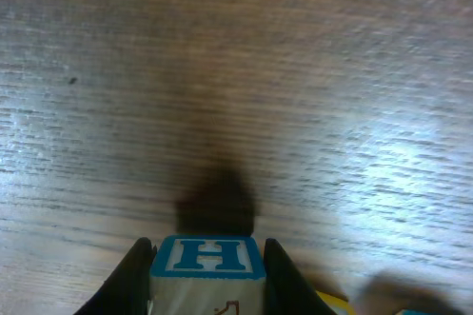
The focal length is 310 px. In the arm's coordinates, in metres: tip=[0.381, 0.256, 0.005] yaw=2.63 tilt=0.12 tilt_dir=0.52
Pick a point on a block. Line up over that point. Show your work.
Block: at (207, 276)
Where the gripper would land: (208, 228)
Error right in the image: about 0.002 m
Error up in the image: about 0.014 m, after correcting for the viewing angle (in raw pixels, the point is below the landing spot)
Image right, in the arm's axes = (cos(yaw), sin(yaw)) = (cos(2.63), sin(2.63)) = (-0.872, 0.490)
Image up, in the arm's axes = (-sin(yaw), cos(yaw)) = (-0.490, -0.872)
Move = error right * image right + error up * image up = 0.002 * (-0.872, 0.490) + 0.014 * (-0.490, -0.872) = (-0.009, -0.011) m
New position = tip + move = (0.381, 0.256) + (-0.009, -0.011) = (0.372, 0.245) m
Distance to move = sqrt((-0.009)^2 + (-0.011)^2) = 0.014 m
Lined up before the move (within 0.02 m)? 0.014 < 0.02, so yes
